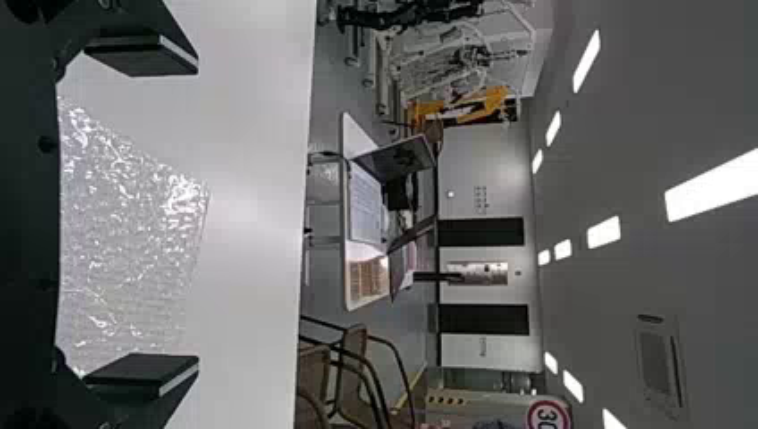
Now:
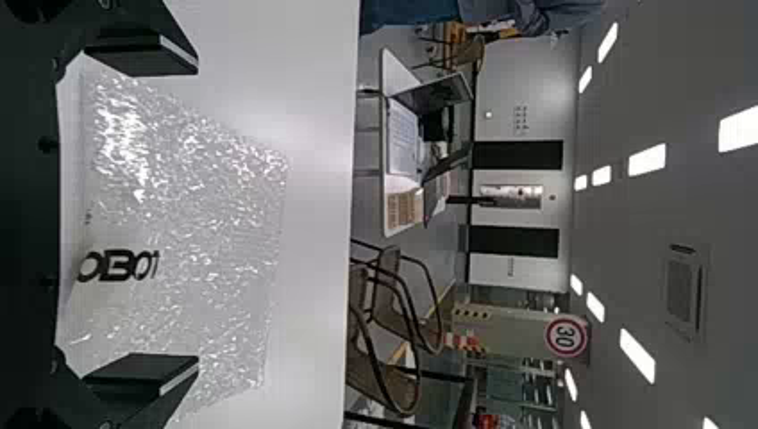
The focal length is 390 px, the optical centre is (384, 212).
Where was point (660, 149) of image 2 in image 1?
[614, 221]
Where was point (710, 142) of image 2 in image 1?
[659, 213]
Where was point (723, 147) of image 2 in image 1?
[671, 217]
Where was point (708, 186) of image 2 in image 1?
[665, 255]
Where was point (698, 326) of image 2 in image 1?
[680, 400]
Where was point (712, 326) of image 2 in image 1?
[695, 400]
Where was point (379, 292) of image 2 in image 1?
[344, 378]
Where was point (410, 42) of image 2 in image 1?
[373, 121]
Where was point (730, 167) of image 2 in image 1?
[682, 235]
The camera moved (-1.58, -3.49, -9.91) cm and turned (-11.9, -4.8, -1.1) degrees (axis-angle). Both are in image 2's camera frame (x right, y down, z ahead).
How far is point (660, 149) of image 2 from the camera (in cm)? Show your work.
Same point in image 1: (614, 221)
Lens distortion: small
With the camera's turn undone = (614, 221) rotated by (11.9, 4.8, 1.1) degrees = (665, 142)
Parallax in y = 142 - 149 = -7 px, too small to triangulate
Estimated depth ≈ 429.0 cm
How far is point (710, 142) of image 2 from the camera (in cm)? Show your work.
Same point in image 1: (659, 213)
Lens distortion: small
With the camera's turn undone = (659, 213) rotated by (11.9, 4.8, 1.1) degrees = (718, 134)
Parallax in x = 718 - 710 = 8 px, too small to triangulate
Estimated depth ≈ 330.3 cm
